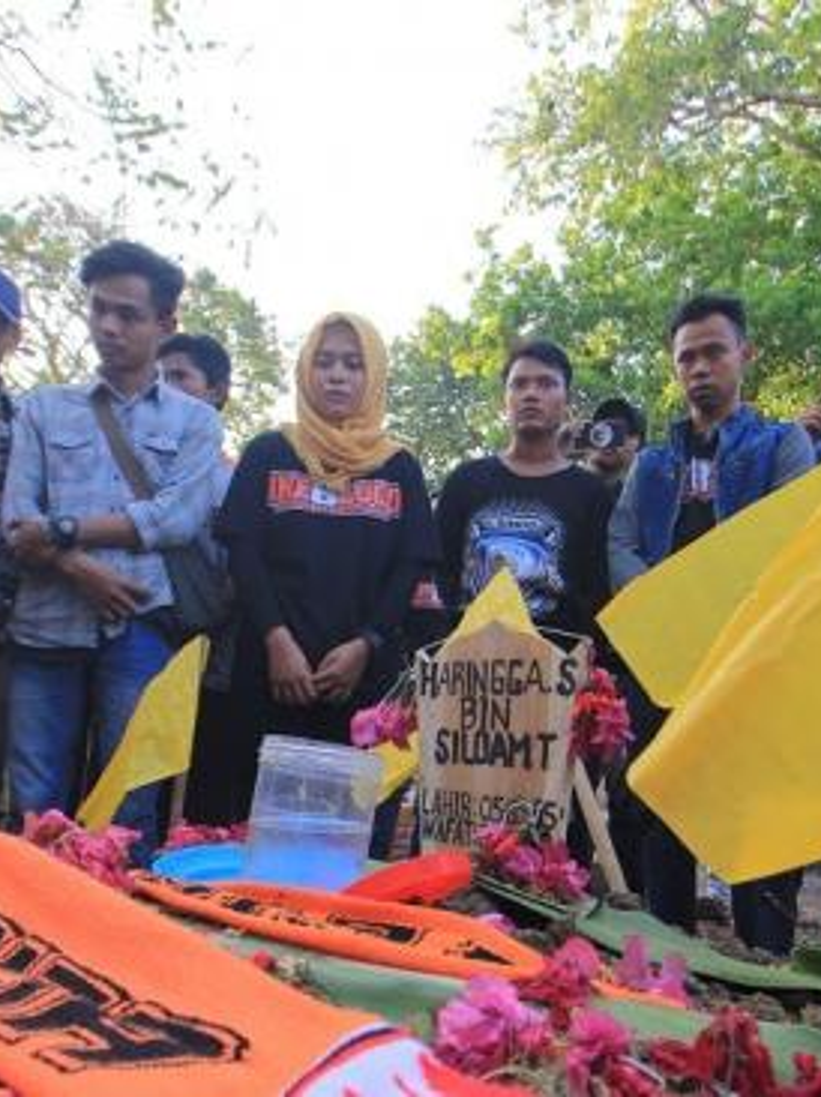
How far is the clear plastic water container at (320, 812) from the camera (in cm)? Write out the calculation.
Edges: (323, 741), (298, 887)
Physical size ≈ 30.1 cm
Size in pixels = √((323 - 298)² + (887 - 741)²) = 148 px
Focal length ≈ 1280 px
Depth = focal length · physical size / size in pixels = 1280 · 30.1 / 148 = 260.3 cm
